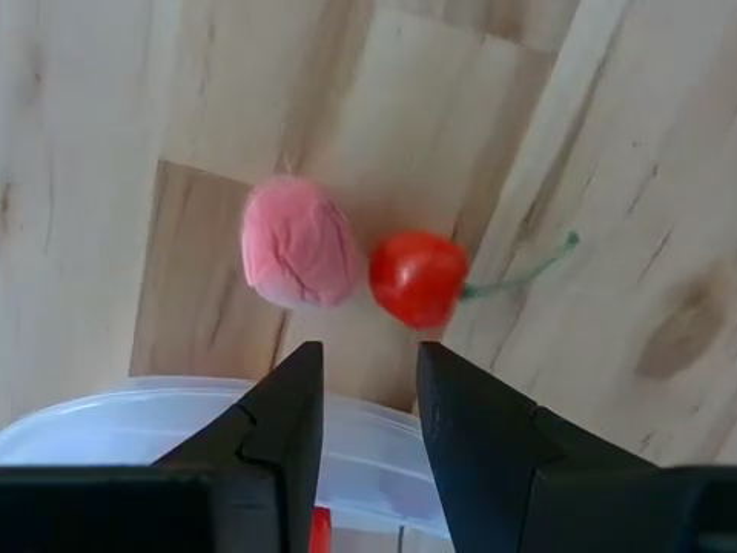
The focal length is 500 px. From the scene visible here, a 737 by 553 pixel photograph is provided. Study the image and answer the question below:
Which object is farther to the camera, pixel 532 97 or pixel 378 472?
pixel 378 472

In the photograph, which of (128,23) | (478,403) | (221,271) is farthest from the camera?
(221,271)

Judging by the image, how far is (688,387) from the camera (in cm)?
15.6

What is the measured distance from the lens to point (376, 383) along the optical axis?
15.1 cm

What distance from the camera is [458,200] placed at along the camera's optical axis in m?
0.133

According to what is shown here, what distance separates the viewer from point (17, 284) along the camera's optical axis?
14.1cm

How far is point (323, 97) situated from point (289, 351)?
7.2 cm

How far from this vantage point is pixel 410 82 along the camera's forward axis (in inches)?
4.82

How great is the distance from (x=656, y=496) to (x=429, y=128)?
101 mm

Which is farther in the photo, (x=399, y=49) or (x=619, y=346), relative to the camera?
(x=619, y=346)

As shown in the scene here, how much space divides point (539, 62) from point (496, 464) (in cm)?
9.6

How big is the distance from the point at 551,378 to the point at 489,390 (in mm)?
81

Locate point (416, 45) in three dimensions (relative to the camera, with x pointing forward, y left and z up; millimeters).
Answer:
(119, -11, 55)

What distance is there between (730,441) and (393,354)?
0.369 feet

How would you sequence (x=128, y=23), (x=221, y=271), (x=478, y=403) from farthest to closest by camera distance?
1. (x=221, y=271)
2. (x=128, y=23)
3. (x=478, y=403)

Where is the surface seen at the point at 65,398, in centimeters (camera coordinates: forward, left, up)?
(15.6, 10.0, -4.0)

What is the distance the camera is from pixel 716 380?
0.510 feet

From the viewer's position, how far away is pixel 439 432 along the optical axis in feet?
0.296

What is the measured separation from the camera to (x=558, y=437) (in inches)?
2.65

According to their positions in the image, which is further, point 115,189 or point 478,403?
point 115,189

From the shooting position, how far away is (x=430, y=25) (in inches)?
4.63

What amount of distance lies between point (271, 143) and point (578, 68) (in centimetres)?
7.7

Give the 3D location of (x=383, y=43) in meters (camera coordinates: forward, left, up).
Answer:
(0.119, -0.003, 0.055)
